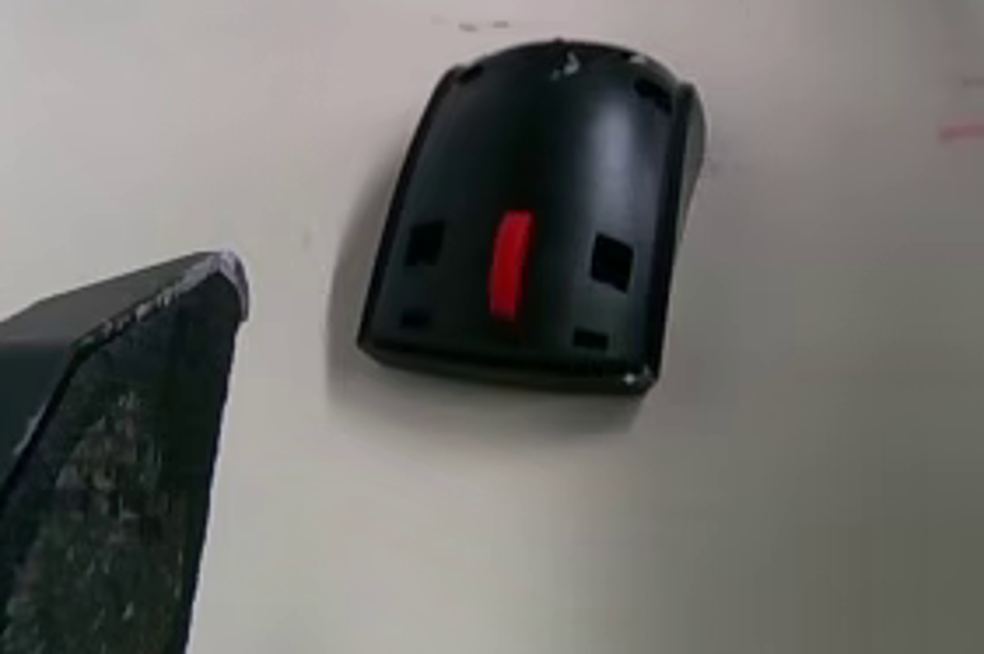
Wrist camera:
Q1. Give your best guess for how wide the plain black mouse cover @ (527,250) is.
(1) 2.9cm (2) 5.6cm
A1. (2) 5.6cm

